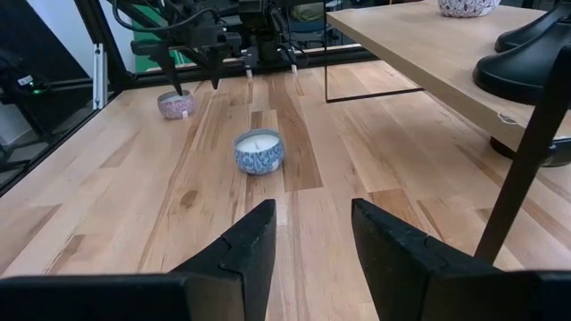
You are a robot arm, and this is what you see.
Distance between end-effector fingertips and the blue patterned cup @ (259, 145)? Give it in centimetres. 25.9
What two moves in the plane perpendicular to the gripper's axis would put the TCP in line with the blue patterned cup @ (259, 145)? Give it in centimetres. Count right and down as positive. -5.1, 5.4
